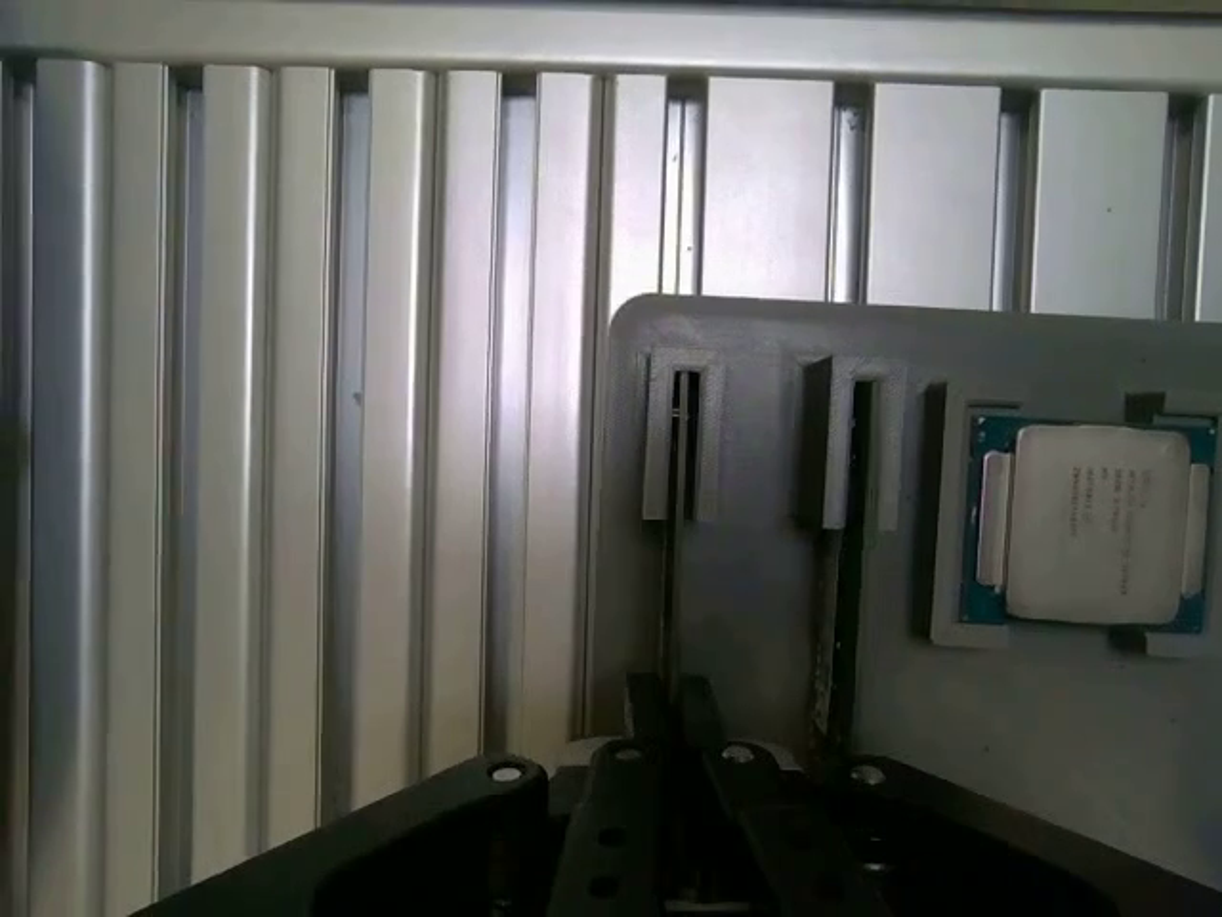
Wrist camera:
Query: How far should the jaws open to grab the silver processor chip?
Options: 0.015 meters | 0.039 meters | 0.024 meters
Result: 0.039 meters
